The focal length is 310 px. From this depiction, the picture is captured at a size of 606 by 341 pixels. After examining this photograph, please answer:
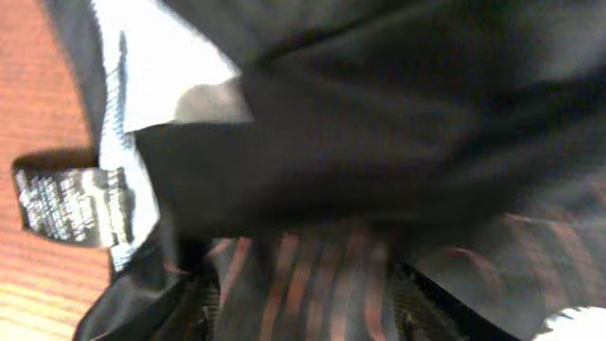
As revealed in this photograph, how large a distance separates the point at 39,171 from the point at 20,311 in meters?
0.072

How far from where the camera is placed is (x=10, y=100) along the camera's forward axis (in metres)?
0.118

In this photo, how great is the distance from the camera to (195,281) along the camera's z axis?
0.257ft

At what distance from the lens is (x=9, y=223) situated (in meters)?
0.131

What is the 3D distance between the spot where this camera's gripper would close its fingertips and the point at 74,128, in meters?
0.103

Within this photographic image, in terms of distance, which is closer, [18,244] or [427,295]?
[427,295]

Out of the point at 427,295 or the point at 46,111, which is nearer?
the point at 427,295

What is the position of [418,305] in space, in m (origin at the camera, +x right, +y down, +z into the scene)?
(0.028, 0.032, 0.074)

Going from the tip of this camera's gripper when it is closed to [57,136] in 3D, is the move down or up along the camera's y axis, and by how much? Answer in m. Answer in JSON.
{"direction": "up", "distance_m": 0.047}

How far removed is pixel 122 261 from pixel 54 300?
0.153 feet

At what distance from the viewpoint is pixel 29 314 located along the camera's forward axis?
141 millimetres

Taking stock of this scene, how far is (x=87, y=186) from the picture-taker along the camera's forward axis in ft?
0.385

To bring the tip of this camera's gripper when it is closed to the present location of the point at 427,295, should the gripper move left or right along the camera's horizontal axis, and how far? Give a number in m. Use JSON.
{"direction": "right", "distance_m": 0.029}

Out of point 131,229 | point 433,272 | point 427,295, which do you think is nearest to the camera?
point 427,295

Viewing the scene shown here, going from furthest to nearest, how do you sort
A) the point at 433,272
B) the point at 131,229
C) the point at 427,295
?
the point at 131,229 > the point at 433,272 > the point at 427,295

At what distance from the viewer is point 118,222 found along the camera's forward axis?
0.119 metres

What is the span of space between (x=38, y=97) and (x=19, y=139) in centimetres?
2.1

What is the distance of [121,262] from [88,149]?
0.154 feet

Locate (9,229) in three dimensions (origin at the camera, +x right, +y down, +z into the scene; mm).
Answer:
(-128, 25, 132)

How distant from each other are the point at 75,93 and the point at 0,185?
0.056m

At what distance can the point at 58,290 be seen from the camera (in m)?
0.135

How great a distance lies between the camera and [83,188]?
11.8 cm

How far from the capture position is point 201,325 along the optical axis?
0.269 ft

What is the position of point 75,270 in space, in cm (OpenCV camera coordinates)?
(-9.9, 4.3, 13.1)

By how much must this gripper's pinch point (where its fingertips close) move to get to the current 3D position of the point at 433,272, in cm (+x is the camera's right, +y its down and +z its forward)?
(4.2, -0.1, 0.4)
